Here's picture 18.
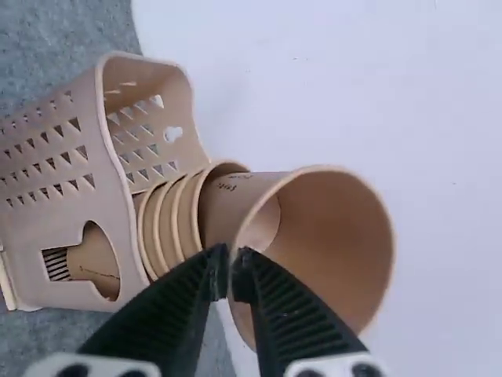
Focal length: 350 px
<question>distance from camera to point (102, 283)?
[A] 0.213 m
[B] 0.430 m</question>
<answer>A</answer>
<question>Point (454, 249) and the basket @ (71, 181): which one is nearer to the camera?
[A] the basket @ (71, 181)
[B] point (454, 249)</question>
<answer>A</answer>
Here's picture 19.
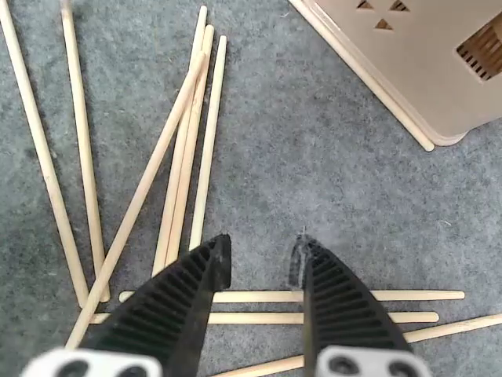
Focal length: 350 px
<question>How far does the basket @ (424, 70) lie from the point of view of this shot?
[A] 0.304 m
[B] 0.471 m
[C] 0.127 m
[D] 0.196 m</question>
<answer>D</answer>
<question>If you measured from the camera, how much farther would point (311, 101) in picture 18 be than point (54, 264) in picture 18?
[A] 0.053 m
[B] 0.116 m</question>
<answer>B</answer>
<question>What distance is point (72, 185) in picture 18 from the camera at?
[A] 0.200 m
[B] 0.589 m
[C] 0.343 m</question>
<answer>A</answer>
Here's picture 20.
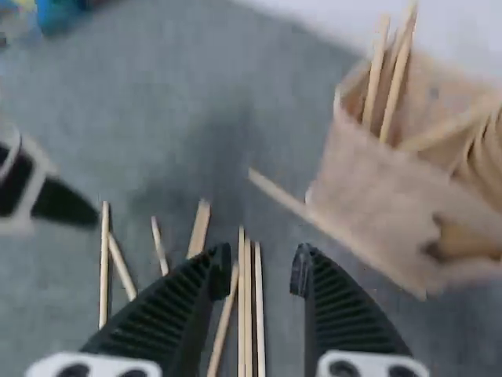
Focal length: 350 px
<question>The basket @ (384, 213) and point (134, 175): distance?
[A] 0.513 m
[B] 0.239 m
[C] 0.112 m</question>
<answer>B</answer>
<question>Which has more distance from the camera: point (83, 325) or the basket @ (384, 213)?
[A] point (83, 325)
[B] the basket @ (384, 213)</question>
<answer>A</answer>
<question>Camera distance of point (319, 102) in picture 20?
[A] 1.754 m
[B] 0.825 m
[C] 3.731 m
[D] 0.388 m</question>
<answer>D</answer>
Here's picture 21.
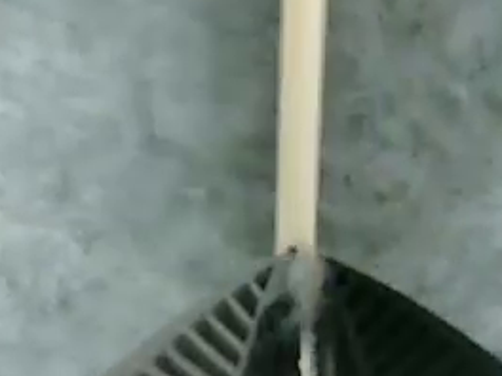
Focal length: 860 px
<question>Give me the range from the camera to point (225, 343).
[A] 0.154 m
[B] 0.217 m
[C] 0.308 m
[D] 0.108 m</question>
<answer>D</answer>
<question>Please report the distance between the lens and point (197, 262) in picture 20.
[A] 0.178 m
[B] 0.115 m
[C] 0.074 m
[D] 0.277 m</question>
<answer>B</answer>
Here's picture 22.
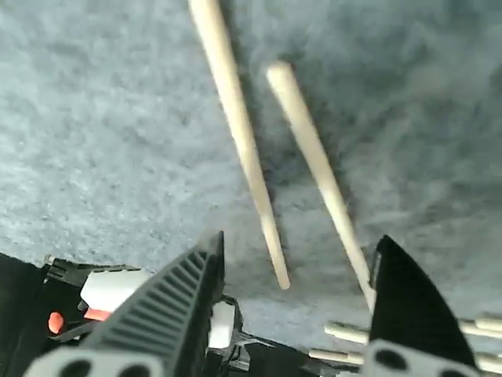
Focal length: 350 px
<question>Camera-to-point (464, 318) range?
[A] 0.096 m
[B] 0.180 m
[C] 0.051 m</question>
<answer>B</answer>
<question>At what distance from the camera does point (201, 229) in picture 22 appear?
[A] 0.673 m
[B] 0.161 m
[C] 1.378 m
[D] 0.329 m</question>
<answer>B</answer>
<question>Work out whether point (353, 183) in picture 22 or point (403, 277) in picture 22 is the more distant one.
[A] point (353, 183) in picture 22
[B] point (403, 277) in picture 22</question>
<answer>A</answer>
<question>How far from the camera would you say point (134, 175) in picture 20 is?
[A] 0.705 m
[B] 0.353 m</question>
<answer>B</answer>
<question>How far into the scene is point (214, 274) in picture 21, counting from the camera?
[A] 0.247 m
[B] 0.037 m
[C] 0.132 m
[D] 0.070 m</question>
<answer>C</answer>
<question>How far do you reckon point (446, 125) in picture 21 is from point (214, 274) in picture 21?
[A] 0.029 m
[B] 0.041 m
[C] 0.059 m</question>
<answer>B</answer>
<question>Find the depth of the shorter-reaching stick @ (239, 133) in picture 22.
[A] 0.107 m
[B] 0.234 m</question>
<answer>A</answer>
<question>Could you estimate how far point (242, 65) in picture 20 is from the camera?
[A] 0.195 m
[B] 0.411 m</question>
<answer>B</answer>
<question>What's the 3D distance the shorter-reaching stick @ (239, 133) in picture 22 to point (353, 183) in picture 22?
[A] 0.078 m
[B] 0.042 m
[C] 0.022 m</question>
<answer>B</answer>
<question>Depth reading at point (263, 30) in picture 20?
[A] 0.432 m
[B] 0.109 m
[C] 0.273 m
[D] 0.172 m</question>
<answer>A</answer>
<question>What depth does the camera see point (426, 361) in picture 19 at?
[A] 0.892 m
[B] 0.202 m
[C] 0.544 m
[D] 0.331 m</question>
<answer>B</answer>
